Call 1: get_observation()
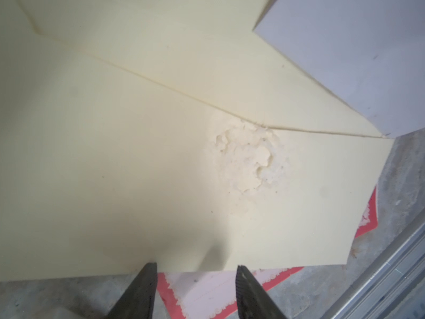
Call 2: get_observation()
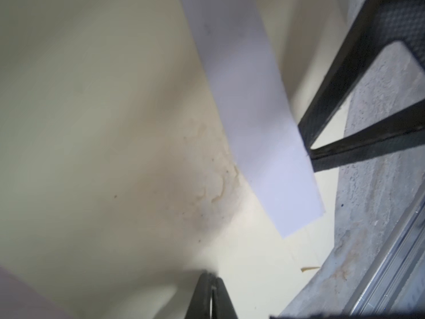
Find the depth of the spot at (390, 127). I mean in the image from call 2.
I'd estimate 83mm.
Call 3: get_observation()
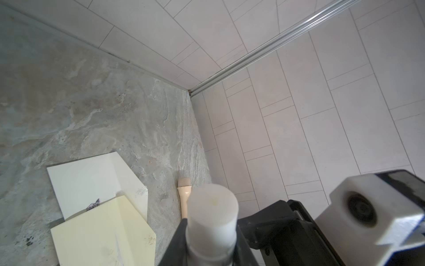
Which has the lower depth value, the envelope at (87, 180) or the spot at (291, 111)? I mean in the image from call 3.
Pretty sure it's the envelope at (87, 180).
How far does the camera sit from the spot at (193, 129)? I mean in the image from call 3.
That's 712mm.
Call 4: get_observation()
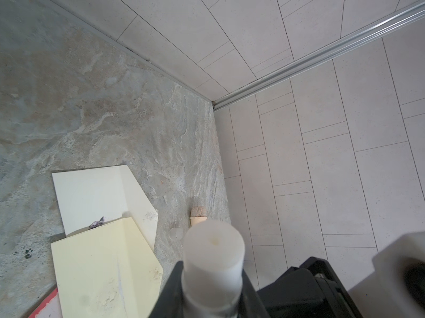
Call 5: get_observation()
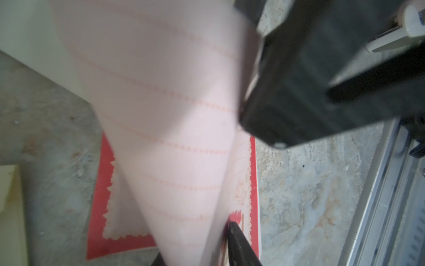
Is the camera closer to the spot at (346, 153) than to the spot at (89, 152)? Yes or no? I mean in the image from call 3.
no
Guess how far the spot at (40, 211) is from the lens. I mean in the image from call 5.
About 74mm from the camera.
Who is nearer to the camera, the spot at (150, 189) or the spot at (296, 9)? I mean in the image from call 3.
That would be the spot at (150, 189).
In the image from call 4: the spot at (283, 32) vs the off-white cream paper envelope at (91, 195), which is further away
The spot at (283, 32), by depth.
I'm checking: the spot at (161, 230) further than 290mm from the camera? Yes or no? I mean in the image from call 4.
yes
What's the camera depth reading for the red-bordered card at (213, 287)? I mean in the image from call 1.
Approximately 114mm.
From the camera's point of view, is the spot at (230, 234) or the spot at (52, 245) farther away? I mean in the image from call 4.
The spot at (52, 245) is further away.
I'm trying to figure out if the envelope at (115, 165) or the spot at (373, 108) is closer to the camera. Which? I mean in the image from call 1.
The envelope at (115, 165).
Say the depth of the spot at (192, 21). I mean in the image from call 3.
That's 443mm.
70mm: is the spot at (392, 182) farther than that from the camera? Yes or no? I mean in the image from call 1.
yes
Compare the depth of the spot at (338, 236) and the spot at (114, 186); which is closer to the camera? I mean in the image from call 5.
That would be the spot at (114, 186).
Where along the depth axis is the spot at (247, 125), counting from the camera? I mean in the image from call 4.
That's 768mm.
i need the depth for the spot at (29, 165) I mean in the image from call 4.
Roughly 243mm.
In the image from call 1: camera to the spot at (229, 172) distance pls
The camera is 95mm from the spot at (229, 172).
